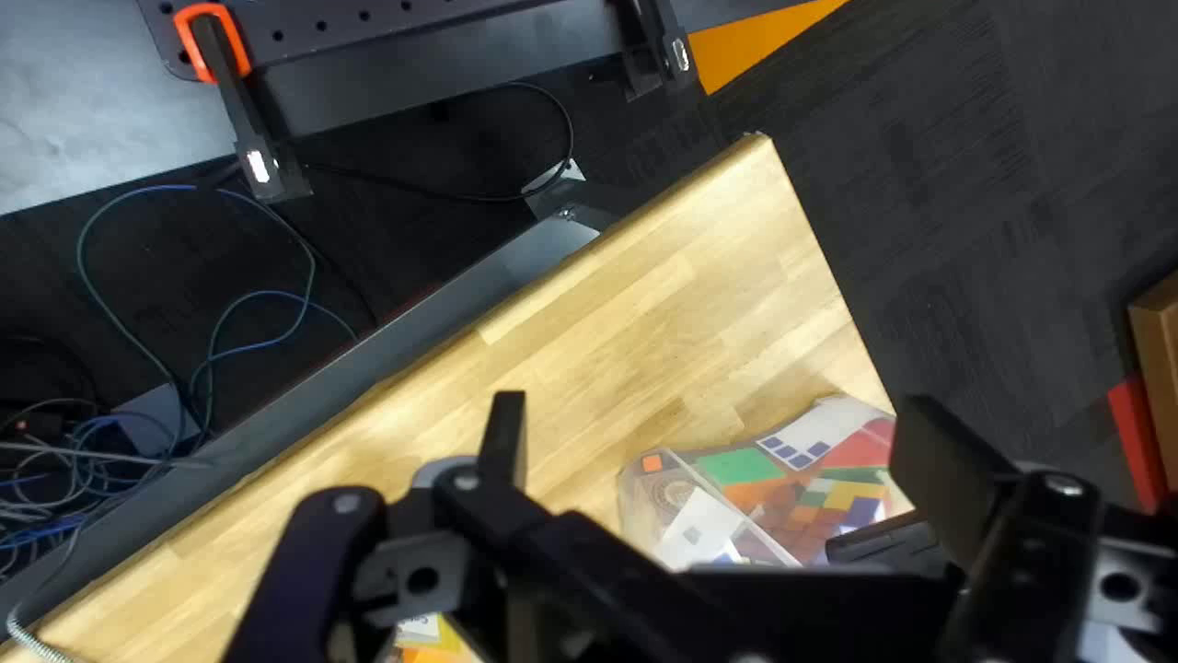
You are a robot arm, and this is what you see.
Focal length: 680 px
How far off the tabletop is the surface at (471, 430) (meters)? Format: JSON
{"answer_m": 0.000}
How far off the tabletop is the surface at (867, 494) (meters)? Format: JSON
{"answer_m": 0.123}
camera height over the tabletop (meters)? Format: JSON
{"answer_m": 0.485}
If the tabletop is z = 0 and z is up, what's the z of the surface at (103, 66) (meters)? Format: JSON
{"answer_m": 0.042}
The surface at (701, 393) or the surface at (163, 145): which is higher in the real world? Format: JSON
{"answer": "surface at (163, 145)"}
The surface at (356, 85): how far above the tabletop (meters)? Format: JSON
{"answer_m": 0.061}
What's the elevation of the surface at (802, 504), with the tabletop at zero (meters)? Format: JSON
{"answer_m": 0.110}
